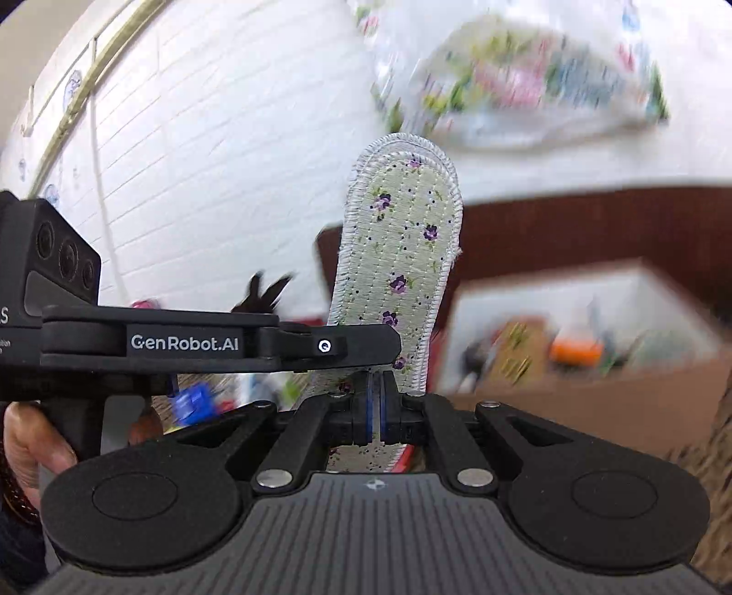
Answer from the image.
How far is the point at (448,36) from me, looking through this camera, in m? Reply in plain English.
The point at (448,36) sits 0.345 m from the camera.
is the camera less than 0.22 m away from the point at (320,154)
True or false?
False
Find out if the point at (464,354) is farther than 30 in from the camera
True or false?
False
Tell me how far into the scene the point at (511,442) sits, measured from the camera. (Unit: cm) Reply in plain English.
Along the camera's viewing axis, the point at (511,442) is 6.8 cm out.
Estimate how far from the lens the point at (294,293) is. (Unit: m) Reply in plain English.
The z-distance from the camera to the point at (294,293) is 0.616 m.
